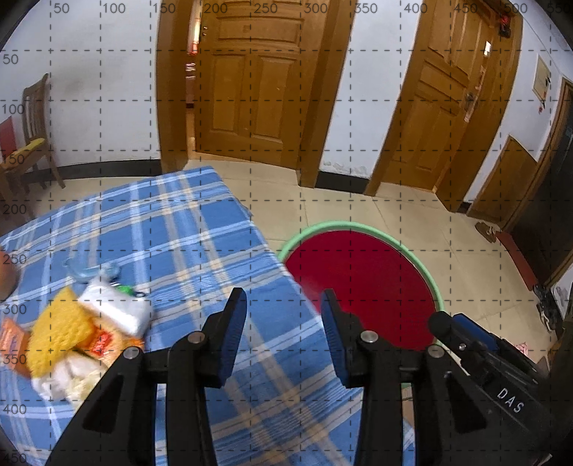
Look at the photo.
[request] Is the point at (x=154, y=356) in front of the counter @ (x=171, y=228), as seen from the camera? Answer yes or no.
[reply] yes
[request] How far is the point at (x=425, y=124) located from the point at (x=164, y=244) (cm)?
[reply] 182.0
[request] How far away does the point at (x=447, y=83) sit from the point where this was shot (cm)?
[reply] 108.2
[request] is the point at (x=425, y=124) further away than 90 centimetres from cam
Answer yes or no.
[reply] yes
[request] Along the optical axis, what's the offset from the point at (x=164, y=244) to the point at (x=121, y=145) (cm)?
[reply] 86.3
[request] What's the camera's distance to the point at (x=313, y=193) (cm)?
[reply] 139.0
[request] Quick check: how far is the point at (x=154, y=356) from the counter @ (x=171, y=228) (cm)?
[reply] 22.2
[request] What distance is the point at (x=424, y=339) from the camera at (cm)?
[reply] 24.2
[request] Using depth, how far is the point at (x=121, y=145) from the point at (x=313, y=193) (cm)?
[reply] 130.5
